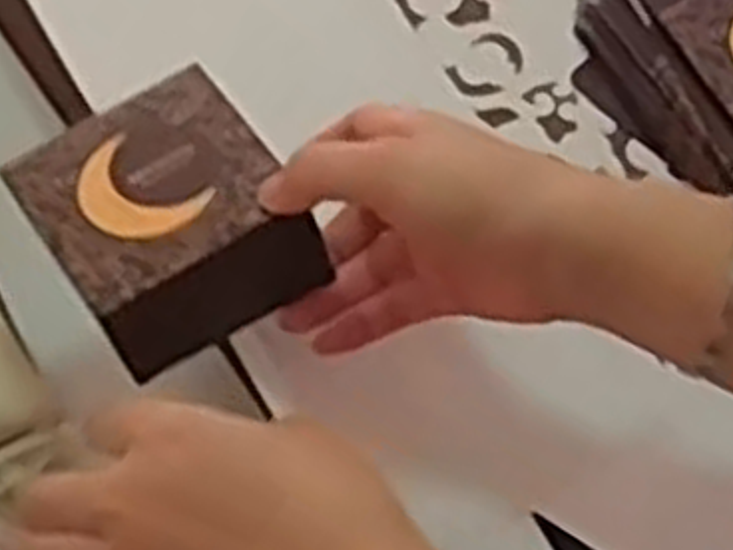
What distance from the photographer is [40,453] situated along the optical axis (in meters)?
0.610

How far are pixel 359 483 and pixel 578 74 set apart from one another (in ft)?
0.902

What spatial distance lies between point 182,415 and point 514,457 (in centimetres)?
14.7

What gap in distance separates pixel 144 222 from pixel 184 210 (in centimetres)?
1.4

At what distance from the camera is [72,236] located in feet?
1.751

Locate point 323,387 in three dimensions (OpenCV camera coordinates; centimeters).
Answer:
(-1.7, 4.5, 57.6)

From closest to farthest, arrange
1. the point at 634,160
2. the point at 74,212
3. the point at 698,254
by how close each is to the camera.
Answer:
the point at 698,254 < the point at 74,212 < the point at 634,160

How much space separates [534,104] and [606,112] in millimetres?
32

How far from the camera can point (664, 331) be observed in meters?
0.475

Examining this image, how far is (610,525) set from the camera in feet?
1.798

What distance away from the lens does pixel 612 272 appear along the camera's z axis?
47.0cm

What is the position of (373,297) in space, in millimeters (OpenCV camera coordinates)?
(3, 9, 557)

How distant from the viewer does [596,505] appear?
552 millimetres

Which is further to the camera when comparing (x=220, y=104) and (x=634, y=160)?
(x=634, y=160)

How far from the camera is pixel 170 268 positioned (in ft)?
1.707

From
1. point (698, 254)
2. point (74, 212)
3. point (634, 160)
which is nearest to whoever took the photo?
point (698, 254)

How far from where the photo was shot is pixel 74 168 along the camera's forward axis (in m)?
0.552

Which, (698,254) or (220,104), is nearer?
(698,254)

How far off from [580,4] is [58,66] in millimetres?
235

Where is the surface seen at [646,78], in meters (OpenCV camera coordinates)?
(0.122, -0.085, 0.625)

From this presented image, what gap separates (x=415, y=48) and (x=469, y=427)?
0.198m

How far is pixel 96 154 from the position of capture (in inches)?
21.70
